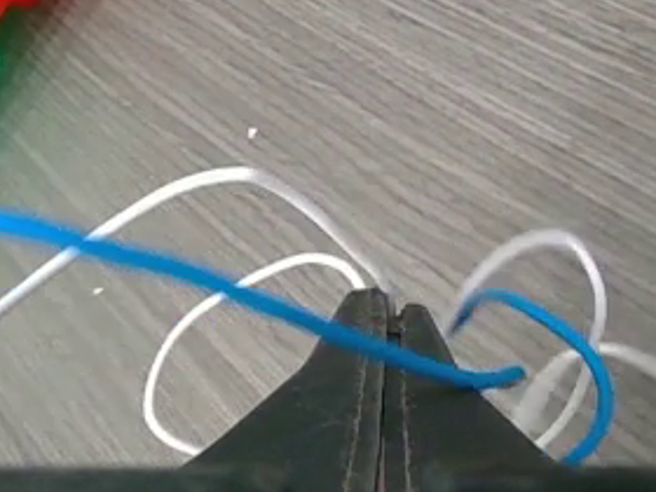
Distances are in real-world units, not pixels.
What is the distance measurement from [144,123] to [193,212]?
0.135 feet

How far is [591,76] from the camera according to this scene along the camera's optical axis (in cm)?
20.6

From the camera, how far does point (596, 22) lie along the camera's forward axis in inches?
8.18

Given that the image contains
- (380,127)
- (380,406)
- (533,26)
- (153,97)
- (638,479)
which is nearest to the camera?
(638,479)

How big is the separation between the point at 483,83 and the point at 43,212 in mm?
168

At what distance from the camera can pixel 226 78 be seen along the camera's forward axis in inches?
11.00

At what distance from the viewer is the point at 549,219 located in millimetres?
205

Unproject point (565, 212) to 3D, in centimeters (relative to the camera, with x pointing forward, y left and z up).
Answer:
(20.3, -5.3, 0.8)

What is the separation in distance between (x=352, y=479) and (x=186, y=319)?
0.193 m

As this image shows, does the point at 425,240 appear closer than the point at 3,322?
Yes

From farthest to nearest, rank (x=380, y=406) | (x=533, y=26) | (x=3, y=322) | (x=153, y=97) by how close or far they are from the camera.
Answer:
(x=3, y=322)
(x=153, y=97)
(x=533, y=26)
(x=380, y=406)

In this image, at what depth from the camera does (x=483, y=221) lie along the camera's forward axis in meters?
0.215

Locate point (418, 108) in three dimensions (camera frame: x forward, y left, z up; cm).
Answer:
(23.3, -2.3, 3.5)

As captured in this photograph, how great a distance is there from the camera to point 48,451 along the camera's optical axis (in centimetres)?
29.1

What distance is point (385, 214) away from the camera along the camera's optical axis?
0.233 m

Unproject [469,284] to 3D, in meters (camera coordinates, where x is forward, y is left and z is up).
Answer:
(0.214, -0.033, -0.009)

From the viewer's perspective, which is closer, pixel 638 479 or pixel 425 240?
pixel 638 479

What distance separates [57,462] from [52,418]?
1.4cm

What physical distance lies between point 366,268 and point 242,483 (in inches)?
7.65

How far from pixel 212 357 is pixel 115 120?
0.095 metres

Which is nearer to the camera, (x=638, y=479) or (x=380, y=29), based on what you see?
(x=638, y=479)

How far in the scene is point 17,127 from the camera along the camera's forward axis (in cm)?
33.9

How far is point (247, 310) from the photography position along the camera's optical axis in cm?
25.4
